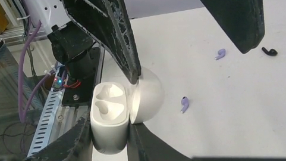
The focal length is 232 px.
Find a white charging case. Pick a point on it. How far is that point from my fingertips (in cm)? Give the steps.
Where the fingertips would meet: at (110, 116), depth ≈ 14.9 cm
White charging case: at (110, 111), depth ≈ 12.3 cm
Forward = object depth - fingertip depth = 12.3 - 14.9 = -2.6 cm
Right of the fingertips ≈ 0.0 cm
Down from the fingertips ≈ -0.6 cm
Total distance = √(forward² + right² + down²) = √((-2.6)² + 0.0² + (-0.6)²) = 2.7 cm
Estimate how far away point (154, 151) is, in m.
0.085
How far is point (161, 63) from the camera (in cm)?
53.8
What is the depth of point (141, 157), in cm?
8.0
